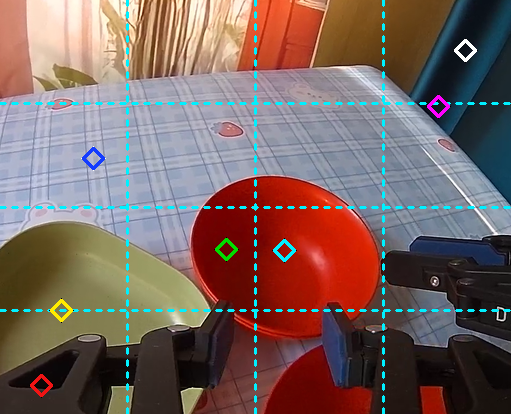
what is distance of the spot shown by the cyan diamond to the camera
Roughly 27.9 cm from the viewpoint.

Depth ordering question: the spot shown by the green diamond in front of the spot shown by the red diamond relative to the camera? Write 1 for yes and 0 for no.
0

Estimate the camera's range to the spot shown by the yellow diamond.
Somewhere near 20.7 cm.

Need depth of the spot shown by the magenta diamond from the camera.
The depth is 62.9 cm.

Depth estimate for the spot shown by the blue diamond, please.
Its depth is about 31.6 cm.

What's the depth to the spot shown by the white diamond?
About 55.1 cm.

